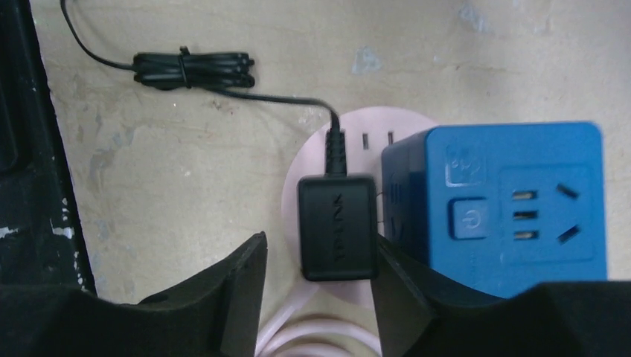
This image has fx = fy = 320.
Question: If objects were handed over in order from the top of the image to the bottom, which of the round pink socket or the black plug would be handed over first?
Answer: the round pink socket

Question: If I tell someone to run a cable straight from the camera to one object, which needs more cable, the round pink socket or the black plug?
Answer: the round pink socket

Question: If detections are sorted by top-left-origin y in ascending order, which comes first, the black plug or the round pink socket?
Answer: the round pink socket

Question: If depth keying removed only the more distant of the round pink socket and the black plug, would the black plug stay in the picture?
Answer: yes

